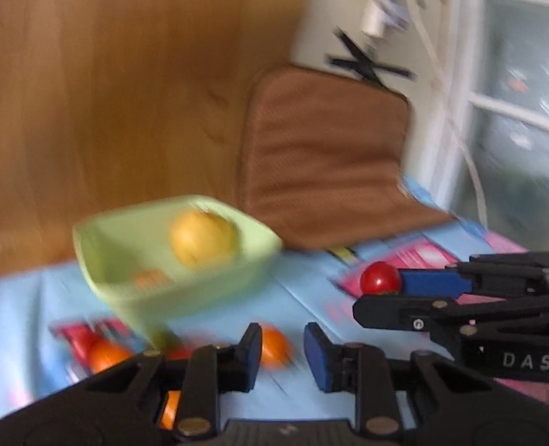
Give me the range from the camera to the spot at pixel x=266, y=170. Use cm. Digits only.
46.6
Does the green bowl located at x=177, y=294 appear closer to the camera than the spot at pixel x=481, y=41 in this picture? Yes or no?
yes
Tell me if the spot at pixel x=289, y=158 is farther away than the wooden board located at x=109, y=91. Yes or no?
yes
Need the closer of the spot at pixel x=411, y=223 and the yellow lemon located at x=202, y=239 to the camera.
yellow lemon located at x=202, y=239
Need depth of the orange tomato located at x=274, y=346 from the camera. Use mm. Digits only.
206
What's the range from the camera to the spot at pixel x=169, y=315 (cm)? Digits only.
23.5
